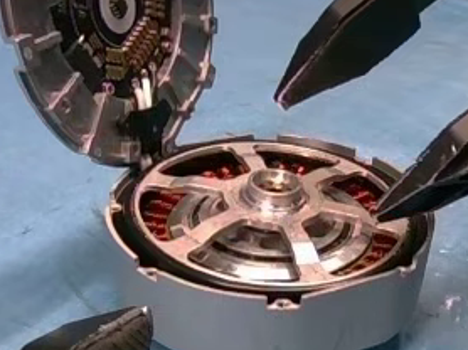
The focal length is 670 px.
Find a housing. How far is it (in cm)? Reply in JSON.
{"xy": [287, 323], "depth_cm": 15.8}
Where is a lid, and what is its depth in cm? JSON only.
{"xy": [108, 2], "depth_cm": 18.4}
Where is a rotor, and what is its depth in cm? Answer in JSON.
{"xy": [271, 212], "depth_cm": 19.0}
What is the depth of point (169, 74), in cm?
21.2
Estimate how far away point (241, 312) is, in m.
0.16
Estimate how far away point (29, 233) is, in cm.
22.1
